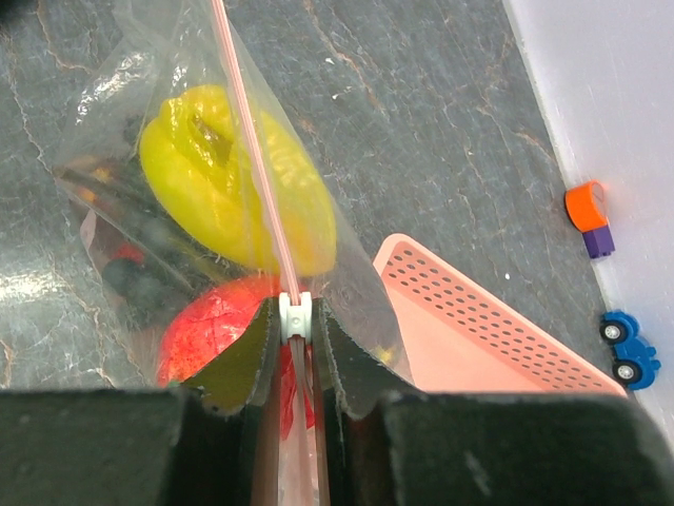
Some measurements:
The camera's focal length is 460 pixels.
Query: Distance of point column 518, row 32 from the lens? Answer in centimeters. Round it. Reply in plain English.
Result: The distance between the lens and point column 518, row 32 is 69 cm.
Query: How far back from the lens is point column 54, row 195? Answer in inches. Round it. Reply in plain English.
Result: The camera sees point column 54, row 195 at a depth of 14 in.
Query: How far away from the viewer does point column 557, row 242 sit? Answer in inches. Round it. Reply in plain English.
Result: Point column 557, row 242 has a depth from the camera of 24 in.
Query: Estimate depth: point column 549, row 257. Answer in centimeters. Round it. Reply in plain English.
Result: Relative to the camera, point column 549, row 257 sits at a depth of 59 cm.
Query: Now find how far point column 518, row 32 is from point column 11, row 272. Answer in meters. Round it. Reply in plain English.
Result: As the crow flies, point column 11, row 272 to point column 518, row 32 is 0.72 m.
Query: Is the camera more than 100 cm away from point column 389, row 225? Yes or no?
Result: No.
